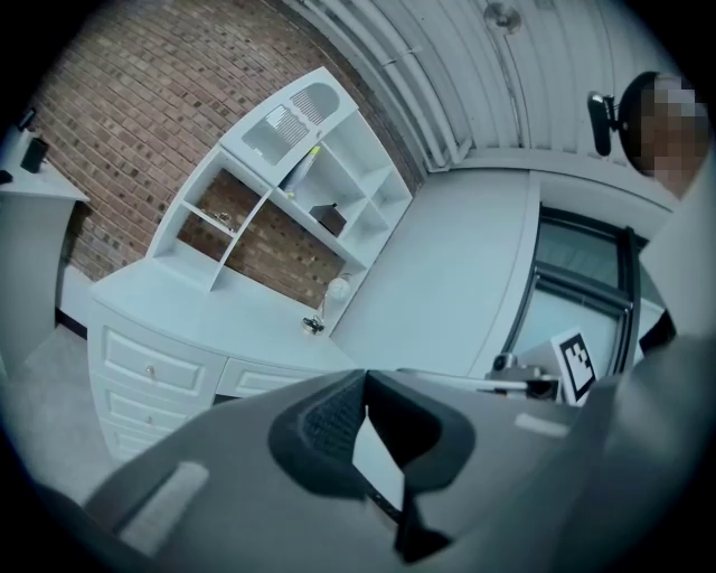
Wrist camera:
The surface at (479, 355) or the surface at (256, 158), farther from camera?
the surface at (479, 355)
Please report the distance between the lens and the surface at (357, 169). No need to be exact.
106 centimetres
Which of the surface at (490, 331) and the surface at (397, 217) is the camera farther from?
the surface at (397, 217)
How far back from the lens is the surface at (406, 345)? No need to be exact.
105 centimetres
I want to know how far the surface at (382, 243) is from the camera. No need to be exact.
112 centimetres
